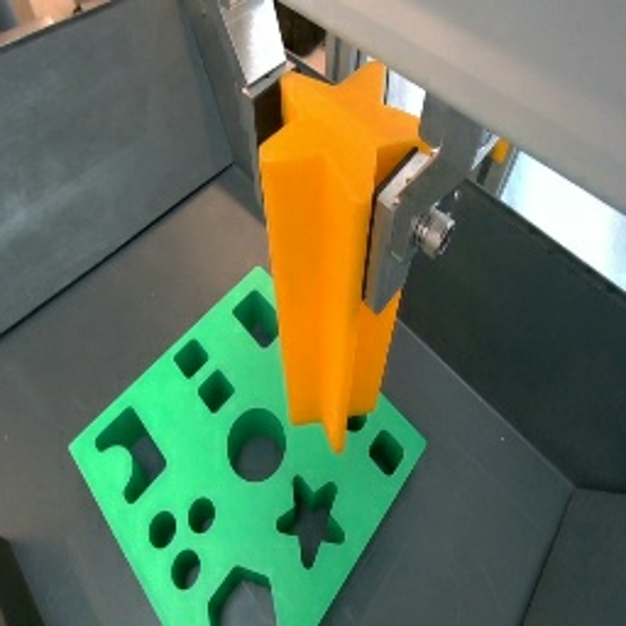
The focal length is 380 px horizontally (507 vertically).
the spot at (578, 451) vs the spot at (223, 257) nearer camera: spot at (578, 451)
nearer of the spot at (319, 272) and the spot at (118, 429): spot at (319, 272)
depth to the spot at (419, 585) (inches): 13.3
d(the spot at (578, 451), the spot at (223, 257)) (inches): 16.7
camera distance the spot at (536, 539) minus the spot at (262, 517) (inches): 1.9
